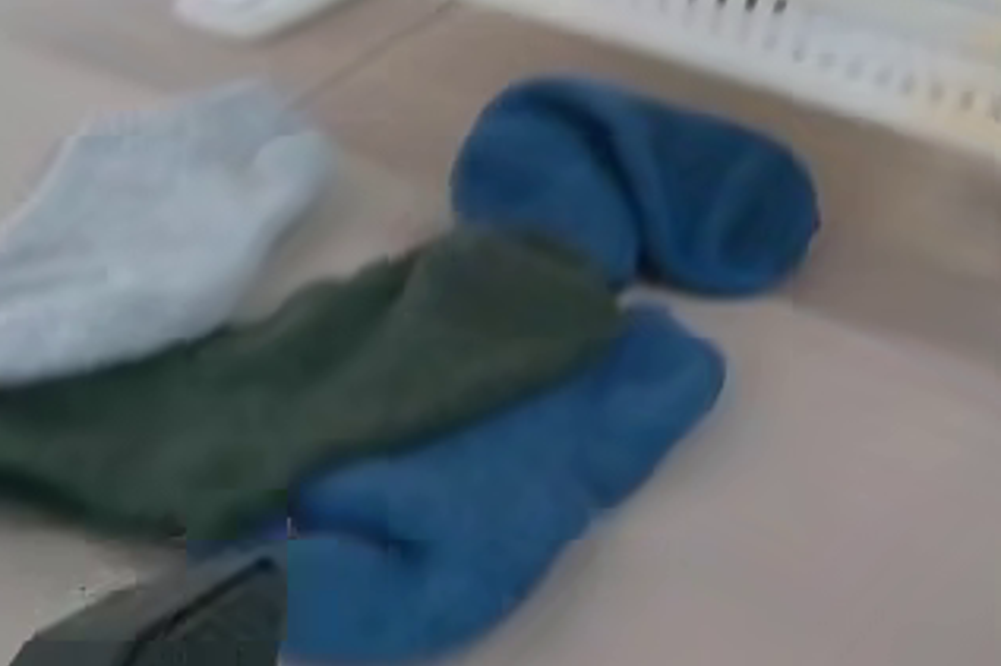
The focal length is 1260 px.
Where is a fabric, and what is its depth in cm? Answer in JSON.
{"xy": [181, 443], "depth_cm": 27.9}
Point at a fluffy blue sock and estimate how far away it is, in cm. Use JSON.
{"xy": [418, 550], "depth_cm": 26.5}
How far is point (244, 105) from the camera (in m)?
0.408
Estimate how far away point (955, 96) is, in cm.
38.2
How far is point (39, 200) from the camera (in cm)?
35.3
